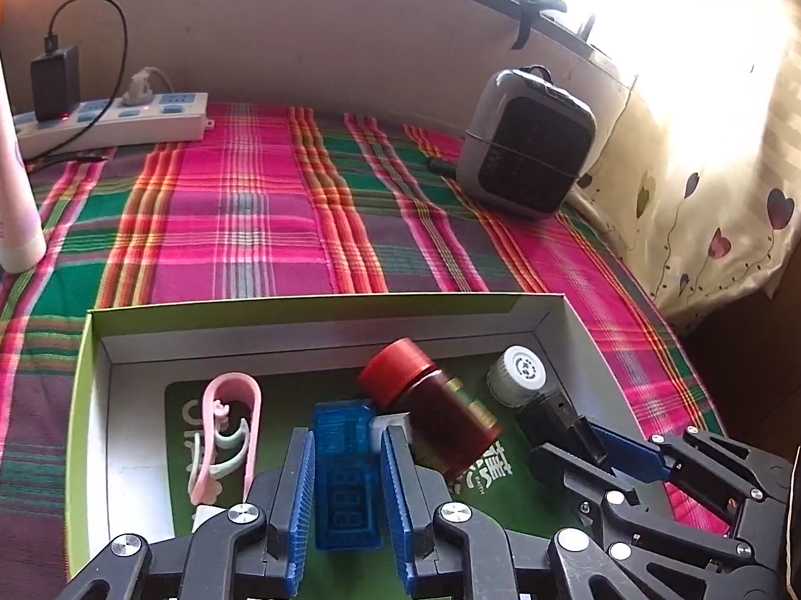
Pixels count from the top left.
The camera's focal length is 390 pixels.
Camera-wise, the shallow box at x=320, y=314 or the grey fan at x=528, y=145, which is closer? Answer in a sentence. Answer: Of the two, the shallow box at x=320, y=314 and the grey fan at x=528, y=145, the one nearest the camera is the shallow box.
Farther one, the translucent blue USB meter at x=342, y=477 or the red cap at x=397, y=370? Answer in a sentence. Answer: Checking the translucent blue USB meter at x=342, y=477 against the red cap at x=397, y=370, the farther from the camera turns out to be the red cap.
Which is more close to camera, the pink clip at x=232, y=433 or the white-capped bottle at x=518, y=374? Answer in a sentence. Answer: Looking at the pink clip at x=232, y=433 and the white-capped bottle at x=518, y=374, the camera sits closer to the pink clip.
